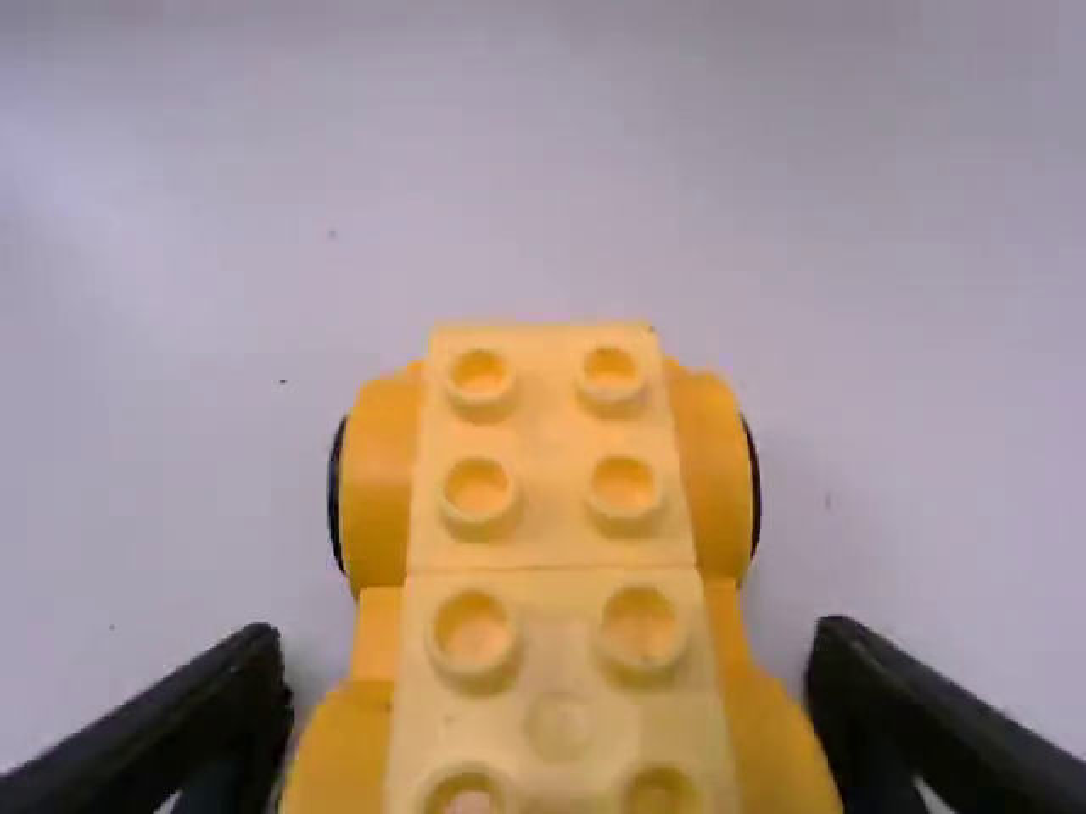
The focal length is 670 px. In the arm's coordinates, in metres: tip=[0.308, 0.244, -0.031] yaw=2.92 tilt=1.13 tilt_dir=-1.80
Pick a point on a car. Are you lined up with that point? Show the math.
Car: at (552, 511)
Where the gripper would land, going straight down: (549, 658)
Gap right in the picture ≈ 0.000 m
Gap up in the picture ≈ 0.006 m
Picture right, in the arm's axes = (cos(yaw), sin(yaw)) = (cos(2.92), sin(2.92)) = (-0.976, 0.220)
Picture up, in the arm's axes = (-sin(yaw), cos(yaw)) = (-0.220, -0.976)
Move = gap right × picture right + gap up × picture up = 0.000 × (-0.976, 0.220) + 0.006 × (-0.220, -0.976) = (-0.001, -0.006) m
New position = tip + move = (0.308, 0.244) + (-0.001, -0.006) = (0.307, 0.238) m
Length of the move = √((-0.001)² + (-0.006)²) = 0.006 m
Lined up (within 0.02 m)? 0.006 < 0.02, so yes
